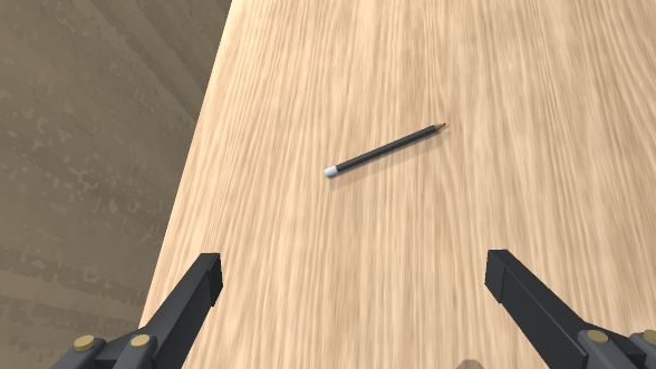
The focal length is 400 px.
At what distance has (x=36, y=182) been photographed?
0.57 metres

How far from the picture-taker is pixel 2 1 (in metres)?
0.52

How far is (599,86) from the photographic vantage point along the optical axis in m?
0.34

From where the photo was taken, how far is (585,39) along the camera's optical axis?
36.1cm

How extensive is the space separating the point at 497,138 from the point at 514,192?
0.05m

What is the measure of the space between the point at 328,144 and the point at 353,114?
0.129 ft

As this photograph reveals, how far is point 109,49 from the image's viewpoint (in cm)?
70.5

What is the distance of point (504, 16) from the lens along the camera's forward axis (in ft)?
1.29

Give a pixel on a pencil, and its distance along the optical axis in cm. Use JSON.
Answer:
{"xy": [382, 149], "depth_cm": 34.7}

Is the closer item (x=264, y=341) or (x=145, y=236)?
(x=264, y=341)

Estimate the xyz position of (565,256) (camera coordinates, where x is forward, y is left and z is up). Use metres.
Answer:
(0.286, -0.170, -0.052)

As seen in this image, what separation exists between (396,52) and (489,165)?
0.15 metres

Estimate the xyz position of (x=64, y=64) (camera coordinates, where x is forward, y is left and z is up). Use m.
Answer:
(0.614, 0.412, 0.188)

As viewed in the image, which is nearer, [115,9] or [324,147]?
[324,147]

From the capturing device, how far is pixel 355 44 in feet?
1.38

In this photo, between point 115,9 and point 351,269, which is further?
point 115,9

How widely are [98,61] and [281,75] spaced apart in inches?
17.44

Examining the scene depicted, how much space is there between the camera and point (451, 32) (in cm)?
39.8
